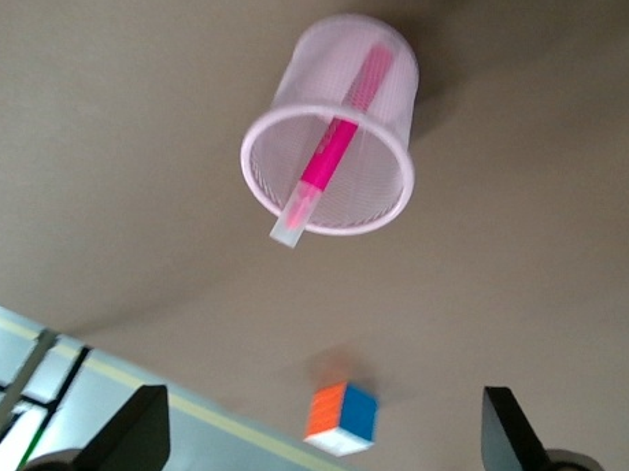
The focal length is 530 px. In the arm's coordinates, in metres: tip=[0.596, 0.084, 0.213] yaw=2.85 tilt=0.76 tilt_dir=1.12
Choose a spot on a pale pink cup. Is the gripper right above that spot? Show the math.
Pale pink cup: pixel (318, 69)
Where the gripper would land: (380, 107)
Gap right in the image ≈ -0.034 m
Gap up in the image ≈ 0.005 m
Image right, in the arm's axes = (cos(yaw), sin(yaw)) = (cos(2.85), sin(2.85)) = (-0.958, 0.287)
Image up, in the arm's axes = (-sin(yaw), cos(yaw)) = (-0.287, -0.958)
Move = gap right * image right + gap up * image up = -0.034 * (-0.958, 0.287) + 0.005 * (-0.287, -0.958) = (0.031, -0.015) m
Goal = tip + move = (0.596, 0.084) + (0.031, -0.015) = (0.627, 0.069) m
Distance to move = sqrt(0.031^2 + (-0.015)^2) = 0.034 m
Lined up (within 0.02 m)? 0.034 >= 0.02, so no
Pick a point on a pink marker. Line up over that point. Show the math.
Pink marker: pixel (333, 144)
Where the gripper would land: (380, 107)
Gap right in the image ≈ -0.027 m
Gap up in the image ≈ -0.036 m
Image right, in the arm's axes = (cos(yaw), sin(yaw)) = (cos(2.85), sin(2.85)) = (-0.958, 0.287)
Image up, in the arm's axes = (-sin(yaw), cos(yaw)) = (-0.287, -0.958)
Move = gap right * image right + gap up * image up = -0.027 * (-0.958, 0.287) + (-0.036) * (-0.287, -0.958) = (0.036, 0.027) m
Goal = tip + move = (0.596, 0.084) + (0.036, 0.027) = (0.632, 0.111) m
Distance to move = sqrt(0.036^2 + 0.027^2) = 0.045 m
Lined up already (within 0.02 m)? 0.045 >= 0.02, so no
